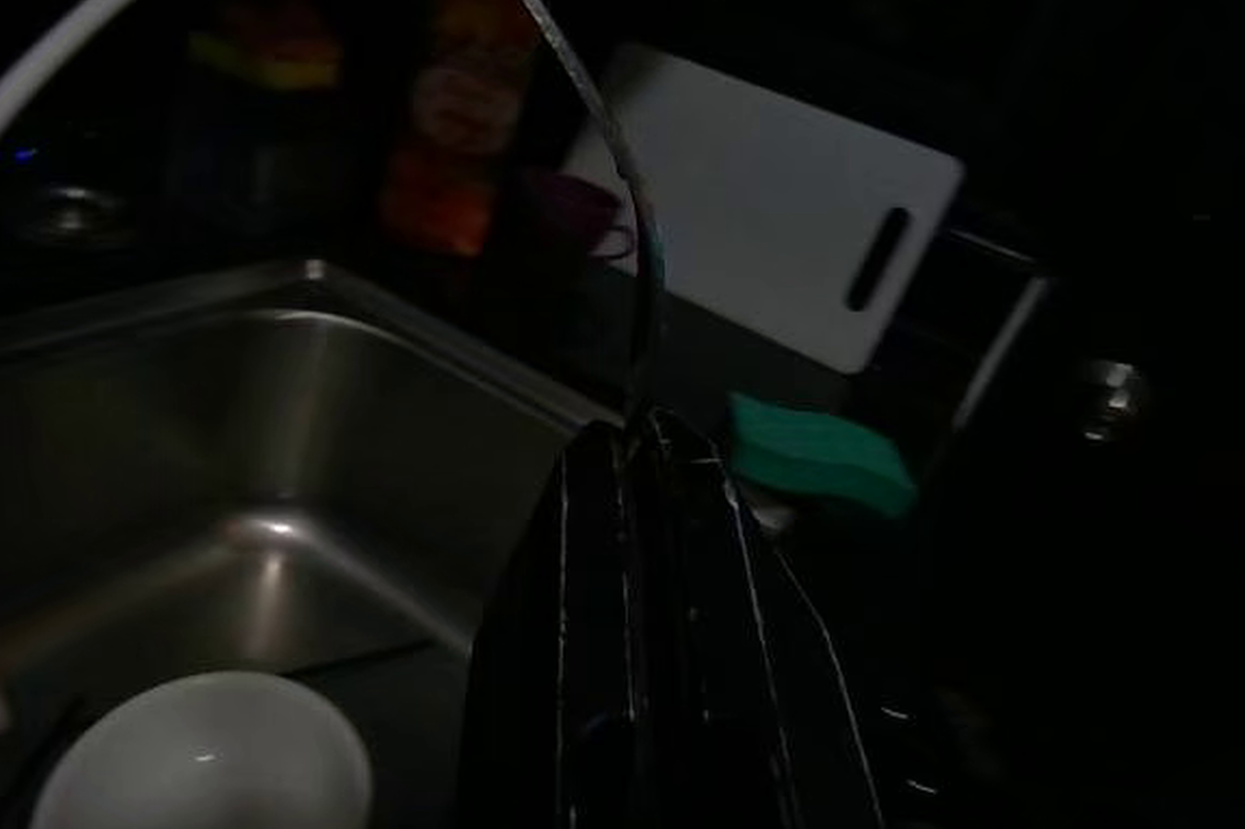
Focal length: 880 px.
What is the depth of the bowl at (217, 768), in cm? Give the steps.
True size ≈ 14.7 cm
Edge pixels: (57, 768), (369, 768)
Apparent size = 369 - 57 = 312 px
Depth = focal length * true size / apparent size = 880 * 14.7 / 312 = 41.5 cm
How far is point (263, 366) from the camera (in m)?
0.560
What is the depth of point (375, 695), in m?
0.529
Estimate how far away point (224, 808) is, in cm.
43.6
